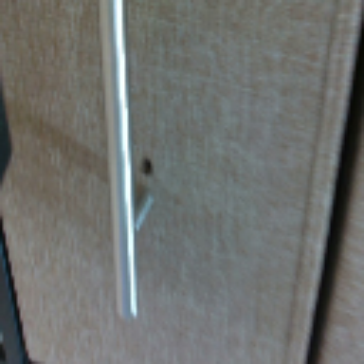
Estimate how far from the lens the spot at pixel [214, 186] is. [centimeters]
17.6cm
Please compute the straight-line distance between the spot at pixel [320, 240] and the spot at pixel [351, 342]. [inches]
2.0in
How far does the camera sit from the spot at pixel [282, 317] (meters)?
0.190m
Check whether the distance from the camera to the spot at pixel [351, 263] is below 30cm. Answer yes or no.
yes
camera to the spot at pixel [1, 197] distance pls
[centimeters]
21.0cm
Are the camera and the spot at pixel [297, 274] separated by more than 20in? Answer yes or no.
no
